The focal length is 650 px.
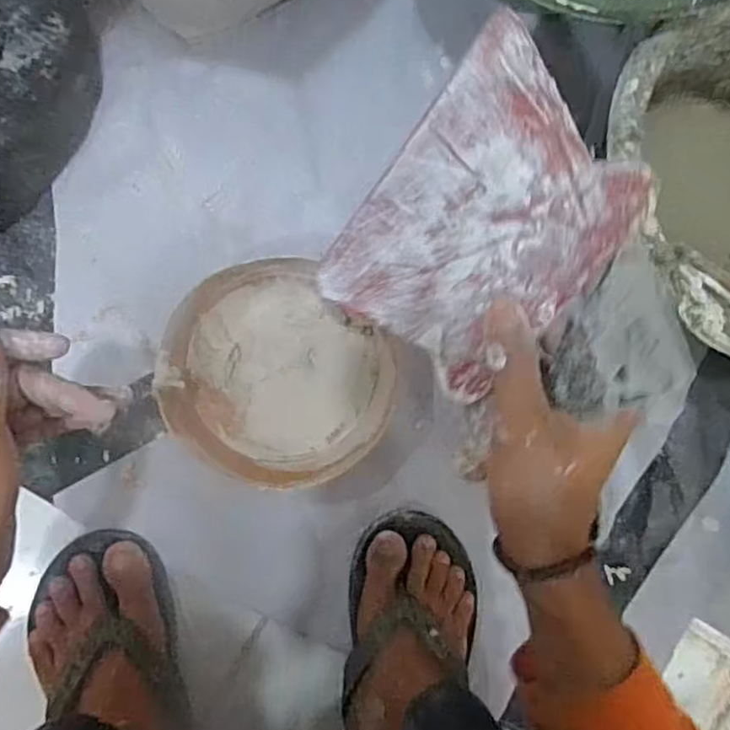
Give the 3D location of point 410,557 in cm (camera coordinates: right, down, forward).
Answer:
(3.8, 15.5, 53.4)

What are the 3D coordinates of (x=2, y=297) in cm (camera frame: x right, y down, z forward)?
(-27.8, -5.2, 50.3)

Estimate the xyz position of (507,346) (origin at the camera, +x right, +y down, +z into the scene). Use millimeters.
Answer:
(66, -9, 296)

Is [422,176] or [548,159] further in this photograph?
[422,176]

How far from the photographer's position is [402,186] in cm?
33.4

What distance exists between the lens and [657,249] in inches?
15.61

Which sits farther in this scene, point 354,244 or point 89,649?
point 89,649

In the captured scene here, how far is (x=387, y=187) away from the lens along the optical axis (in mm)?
339

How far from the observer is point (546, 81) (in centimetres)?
28.5

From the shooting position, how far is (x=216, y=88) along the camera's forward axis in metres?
0.501

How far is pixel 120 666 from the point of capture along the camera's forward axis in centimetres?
50.5

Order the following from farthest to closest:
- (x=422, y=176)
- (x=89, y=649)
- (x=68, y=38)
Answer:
(x=89, y=649)
(x=68, y=38)
(x=422, y=176)

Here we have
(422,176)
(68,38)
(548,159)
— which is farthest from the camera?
(68,38)

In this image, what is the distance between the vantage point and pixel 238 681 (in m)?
0.545

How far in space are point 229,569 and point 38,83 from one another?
395 millimetres

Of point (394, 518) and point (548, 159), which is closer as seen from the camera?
point (548, 159)

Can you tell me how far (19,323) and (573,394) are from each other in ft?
1.385

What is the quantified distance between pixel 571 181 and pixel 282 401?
1.026 ft

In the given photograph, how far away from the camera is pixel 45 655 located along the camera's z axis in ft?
1.651

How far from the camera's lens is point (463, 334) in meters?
0.324

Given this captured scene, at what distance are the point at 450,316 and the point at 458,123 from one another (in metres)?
0.095

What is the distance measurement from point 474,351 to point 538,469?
6.7cm

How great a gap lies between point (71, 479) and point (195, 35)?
35.6 cm
